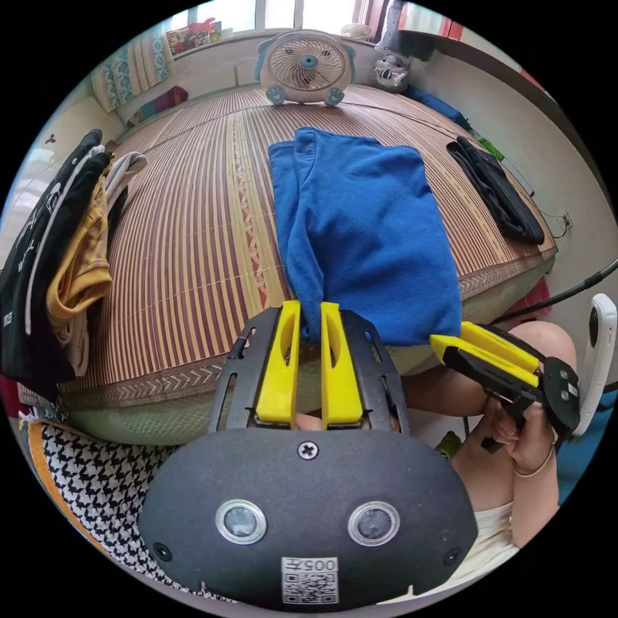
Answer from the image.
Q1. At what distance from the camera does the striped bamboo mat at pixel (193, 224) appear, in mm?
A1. ~208mm

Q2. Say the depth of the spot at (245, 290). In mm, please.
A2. ~199mm

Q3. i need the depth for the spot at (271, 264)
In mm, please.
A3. ~208mm

